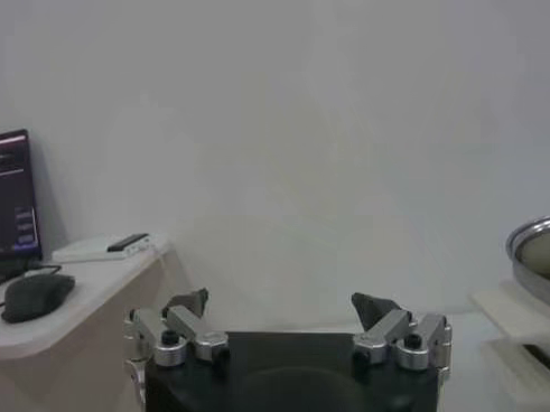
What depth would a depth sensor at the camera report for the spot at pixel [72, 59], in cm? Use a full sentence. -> From where the picture was taken, the spot at pixel [72, 59] is about 66.7 cm away.
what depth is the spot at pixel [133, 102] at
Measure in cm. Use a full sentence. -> From the viewpoint of this photo, the spot at pixel [133, 102] is 66.7 cm away.
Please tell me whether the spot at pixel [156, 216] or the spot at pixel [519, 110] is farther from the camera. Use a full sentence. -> Given the spot at pixel [156, 216] and the spot at pixel [519, 110], the farther one from the lens is the spot at pixel [156, 216].
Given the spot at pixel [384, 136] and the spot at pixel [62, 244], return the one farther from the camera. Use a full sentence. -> Between the spot at pixel [384, 136] and the spot at pixel [62, 244], the one lying at greater depth is the spot at pixel [62, 244].
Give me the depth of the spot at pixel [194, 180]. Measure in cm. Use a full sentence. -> Looking through the camera, the spot at pixel [194, 180] is about 67.8 cm away.
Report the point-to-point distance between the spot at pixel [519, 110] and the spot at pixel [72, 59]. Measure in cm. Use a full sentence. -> The vector from the spot at pixel [519, 110] to the spot at pixel [72, 59] has a length of 77.6 cm.
